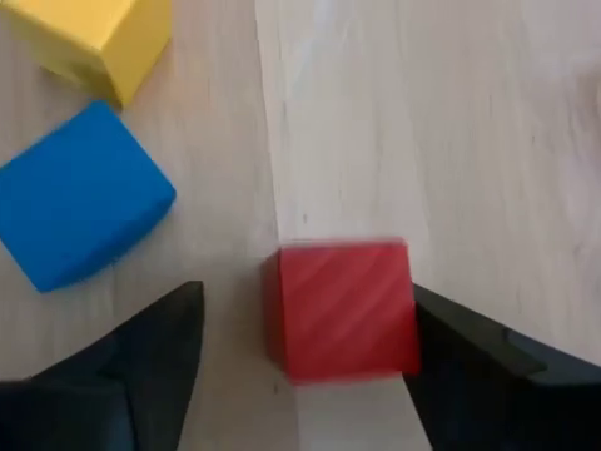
1. Which way should the block at pixel (71, 202) slide to reach the farther side edge of the photo, right or left? Return JSON.
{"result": "right"}
2. If someone accidentally deleted half the image and the yellow cube at pixel (97, 39) survived, which half went, right or left? Return JSON.
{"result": "right"}
3. To extend this photo's scene beyond the yellow cube at pixel (97, 39), continuing away from the gripper, should I add canvas on the right or left edge? Return JSON.
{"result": "left"}
4. If the items were listed from top to bottom as they appear in the image, would the yellow cube at pixel (97, 39) come before the block at pixel (71, 202)? Return JSON.
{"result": "yes"}
